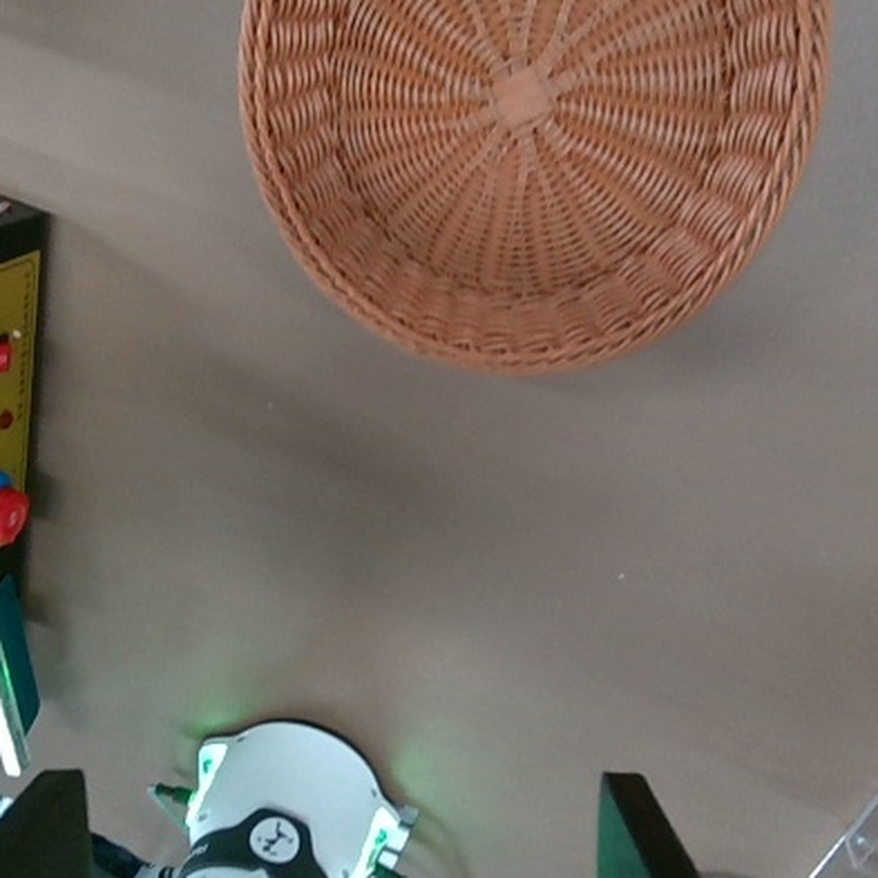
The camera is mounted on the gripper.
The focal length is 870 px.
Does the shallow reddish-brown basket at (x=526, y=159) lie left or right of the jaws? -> right
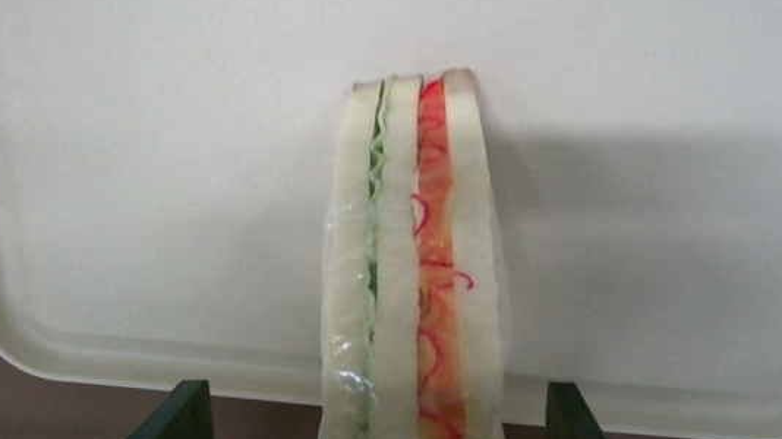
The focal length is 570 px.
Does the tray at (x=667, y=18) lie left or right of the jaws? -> right
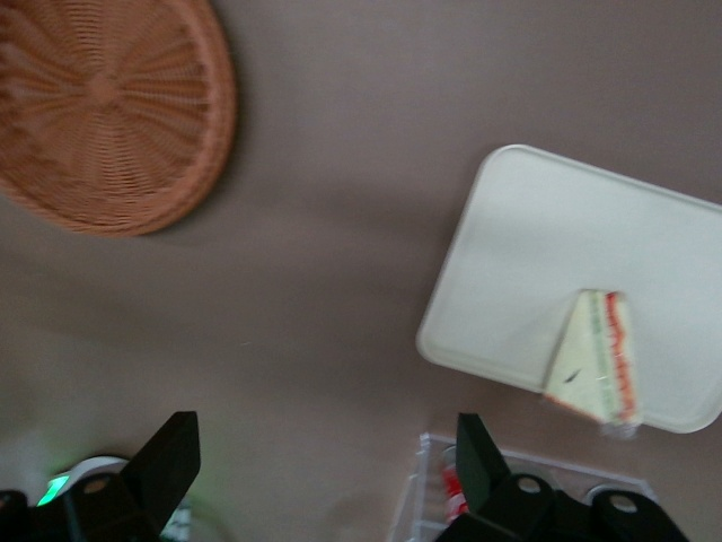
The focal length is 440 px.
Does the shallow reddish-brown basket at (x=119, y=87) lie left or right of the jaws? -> left
